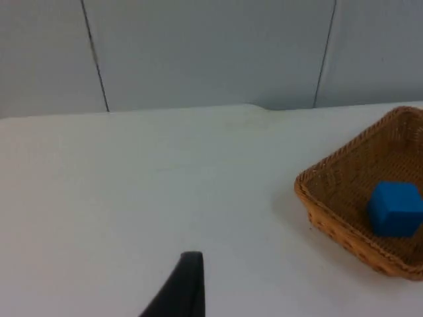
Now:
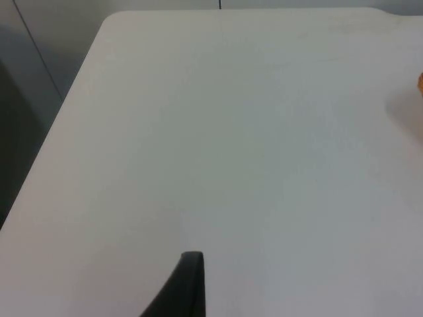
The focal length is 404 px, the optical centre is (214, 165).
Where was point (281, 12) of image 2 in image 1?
[169, 111]
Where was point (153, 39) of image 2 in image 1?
[39, 147]
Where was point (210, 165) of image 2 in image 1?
[105, 290]
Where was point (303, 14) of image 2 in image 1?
[190, 113]
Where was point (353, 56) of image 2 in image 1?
[239, 154]
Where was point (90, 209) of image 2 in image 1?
out of view
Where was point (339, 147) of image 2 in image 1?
[233, 252]
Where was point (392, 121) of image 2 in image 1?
[279, 219]
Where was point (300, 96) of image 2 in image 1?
[193, 200]
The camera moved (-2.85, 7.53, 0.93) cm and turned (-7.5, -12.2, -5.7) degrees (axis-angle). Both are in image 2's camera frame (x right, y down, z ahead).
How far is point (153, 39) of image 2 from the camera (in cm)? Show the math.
Same point in image 1: (39, 147)
Lens distortion: small
Corrected for the turn = (39, 147) rotated by (7.5, 12.2, 5.7) degrees = (137, 84)
Disparity in y = 84 - 39 = 45 px
Pixels from centre = 84 - 165 = -81 px
Depth = (focal length * move down - pixels from centre * move ahead) / disparity = (404 * 7.53 - (-81) * 0.93) / 45 = (3042.12 - (-75.33)) / 45 = 3117.45 / 45 = 69.3 cm
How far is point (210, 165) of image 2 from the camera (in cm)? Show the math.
Same point in image 1: (105, 290)
Lens distortion: small
Corrected for the turn = (105, 290) rotated by (7.5, 12.2, 5.7) degrees = (187, 224)
Disparity in y = 224 - 165 = 59 px
Pixels from centre = 224 - 165 = 59 px
Depth = (focal length * move down - pixels from centre * move ahead) / disparity = (404 * 7.53 - 59 * 0.93) / 59 = (3042.12 - 54.87) / 59 = 2987.25 / 59 = 50.6 cm
